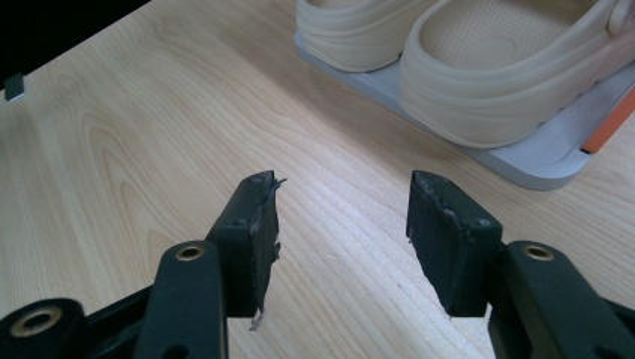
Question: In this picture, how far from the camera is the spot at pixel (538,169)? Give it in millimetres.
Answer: Approx. 177 mm.

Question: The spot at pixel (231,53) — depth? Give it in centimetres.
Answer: Approx. 32.0 cm.

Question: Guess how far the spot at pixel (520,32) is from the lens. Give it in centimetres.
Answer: Approx. 19.5 cm.

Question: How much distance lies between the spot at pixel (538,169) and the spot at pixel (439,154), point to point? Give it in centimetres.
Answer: Approx. 5.4 cm.

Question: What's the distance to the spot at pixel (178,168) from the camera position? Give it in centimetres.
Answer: Approx. 25.1 cm.

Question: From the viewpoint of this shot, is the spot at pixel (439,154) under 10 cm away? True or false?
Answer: False.

